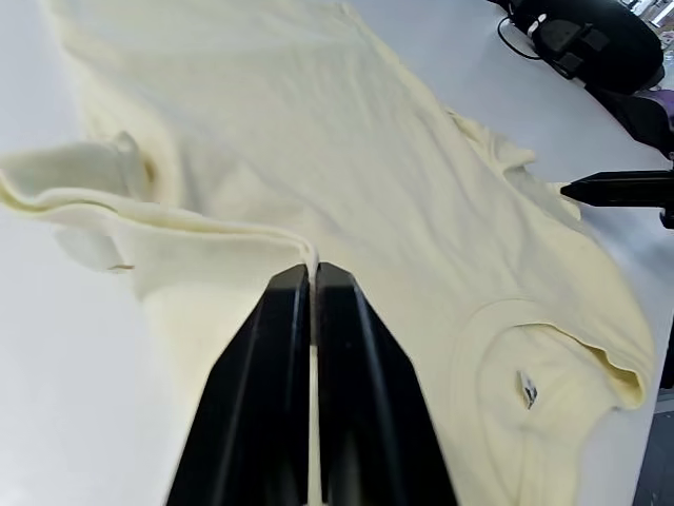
[INFO] Euclidean the surface at (452, 194)–the surface at (303, 251): 0.187 metres.
[INFO] distance camera to the surface at (301, 80): 0.282 metres.
[INFO] nearer of the surface at (303, 251) and the surface at (298, 75): The surface at (303, 251).
[INFO] the surface at (291, 306) → the surface at (313, 150) length: 0.193 metres.
[INFO] distance from camera to the surface at (400, 84): 0.352 metres.
